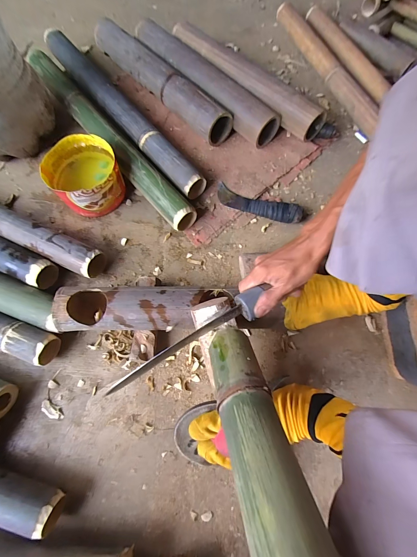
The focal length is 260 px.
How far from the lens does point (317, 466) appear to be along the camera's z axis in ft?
1.532

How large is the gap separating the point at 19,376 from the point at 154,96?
29.31 inches

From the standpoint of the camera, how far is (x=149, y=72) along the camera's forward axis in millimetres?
668

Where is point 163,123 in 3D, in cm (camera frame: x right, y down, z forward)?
(-12.0, -41.4, 70.0)

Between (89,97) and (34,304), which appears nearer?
(34,304)

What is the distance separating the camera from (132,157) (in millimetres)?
587

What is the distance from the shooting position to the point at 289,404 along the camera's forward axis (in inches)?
14.74

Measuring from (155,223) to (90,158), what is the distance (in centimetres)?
21.6

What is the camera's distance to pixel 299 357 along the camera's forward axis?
20.56 inches

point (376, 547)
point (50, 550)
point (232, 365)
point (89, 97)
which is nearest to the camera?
point (376, 547)

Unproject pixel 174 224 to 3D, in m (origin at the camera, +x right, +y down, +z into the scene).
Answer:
(-0.072, -0.115, 0.560)

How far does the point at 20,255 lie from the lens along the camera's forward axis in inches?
20.67

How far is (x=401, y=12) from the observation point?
0.698m

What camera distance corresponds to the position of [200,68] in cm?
64.6

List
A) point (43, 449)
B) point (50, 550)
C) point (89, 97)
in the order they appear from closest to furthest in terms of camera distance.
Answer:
point (50, 550)
point (43, 449)
point (89, 97)

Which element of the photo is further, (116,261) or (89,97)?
(89,97)

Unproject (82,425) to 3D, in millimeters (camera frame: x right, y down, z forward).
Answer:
(-230, 268, 477)

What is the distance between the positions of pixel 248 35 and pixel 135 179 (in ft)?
2.218

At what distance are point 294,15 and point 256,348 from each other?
3.106ft

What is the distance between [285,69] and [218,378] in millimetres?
873

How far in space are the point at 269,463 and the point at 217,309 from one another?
20.9cm

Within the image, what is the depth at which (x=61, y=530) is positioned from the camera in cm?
41.0

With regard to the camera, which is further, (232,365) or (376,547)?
(232,365)
